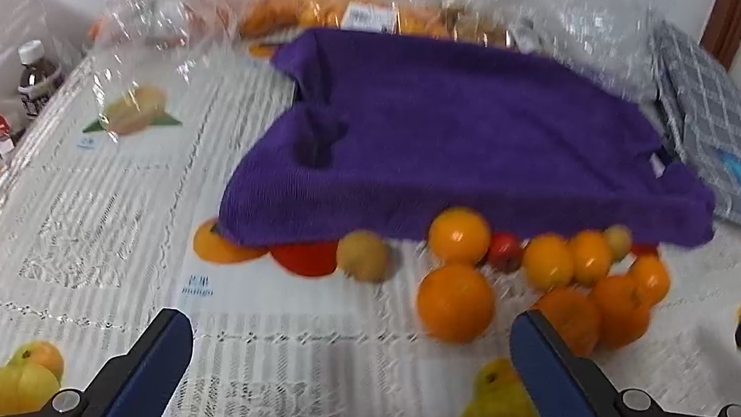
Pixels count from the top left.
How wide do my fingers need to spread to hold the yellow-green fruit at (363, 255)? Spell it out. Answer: three centimetres
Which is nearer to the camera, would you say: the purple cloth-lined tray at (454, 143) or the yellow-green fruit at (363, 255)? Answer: the yellow-green fruit
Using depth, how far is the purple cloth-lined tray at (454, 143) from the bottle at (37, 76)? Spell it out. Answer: forty-four centimetres
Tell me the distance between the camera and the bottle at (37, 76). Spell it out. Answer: thirty-four centimetres
